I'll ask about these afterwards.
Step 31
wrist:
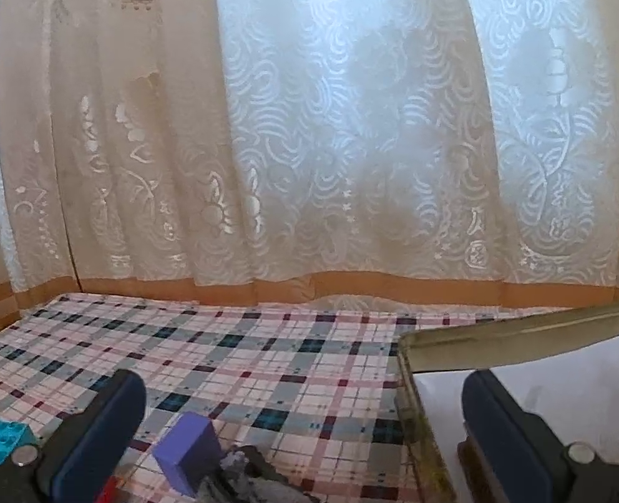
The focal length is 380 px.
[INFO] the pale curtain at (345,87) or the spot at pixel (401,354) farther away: the pale curtain at (345,87)
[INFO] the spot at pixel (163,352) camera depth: 14.0 in
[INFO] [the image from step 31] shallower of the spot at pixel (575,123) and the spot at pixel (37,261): the spot at pixel (575,123)
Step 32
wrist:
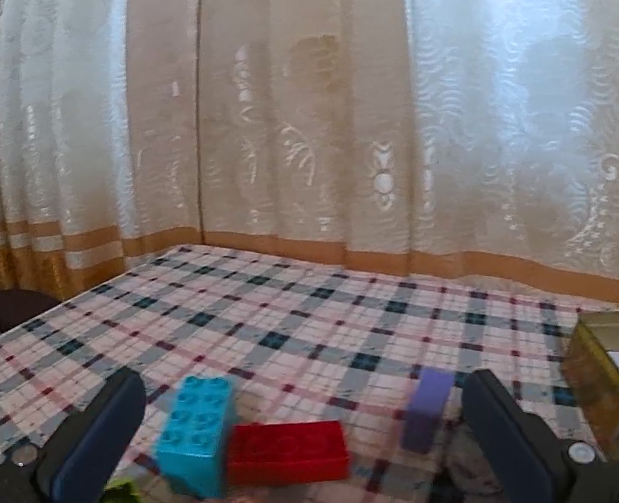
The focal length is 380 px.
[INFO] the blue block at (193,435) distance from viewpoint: 6.6 in
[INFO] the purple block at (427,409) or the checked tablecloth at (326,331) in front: the purple block
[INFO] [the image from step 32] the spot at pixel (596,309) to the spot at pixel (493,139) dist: 9.2 in
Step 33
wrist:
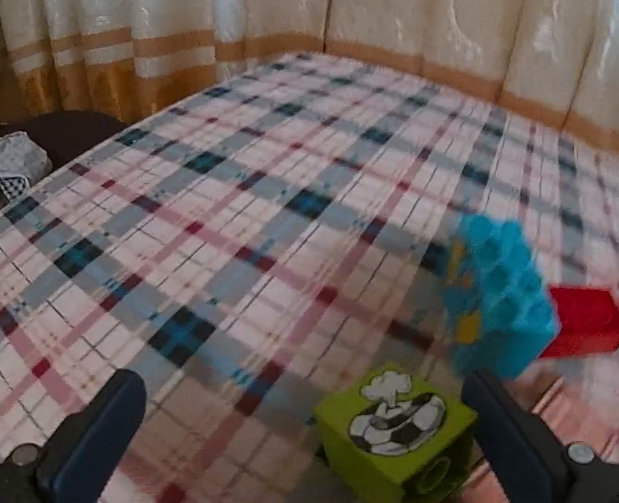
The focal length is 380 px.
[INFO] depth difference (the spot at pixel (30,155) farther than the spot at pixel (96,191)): 9.6 in
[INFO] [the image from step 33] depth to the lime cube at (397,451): 3.3 in
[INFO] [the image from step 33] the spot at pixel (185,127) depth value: 11.2 in
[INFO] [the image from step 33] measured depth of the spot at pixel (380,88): 15.0 in
